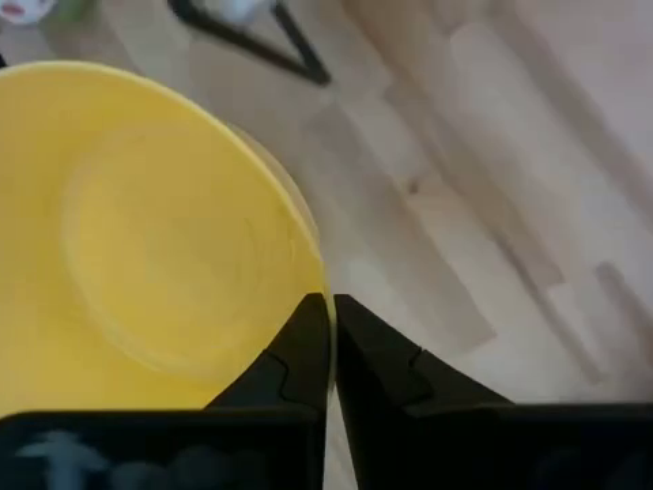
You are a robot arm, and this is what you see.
From the lens, point <83, 22> is about 16.7 inches away.
In camera coordinates, point <172, 327> has a depth of 6.0 inches.
The depth of point <421, 350> is 3.1 inches.
Point <612, 290> is at a depth of 11.6 inches.
Measured from the camera, point <308, 169> is 14.1 inches away.
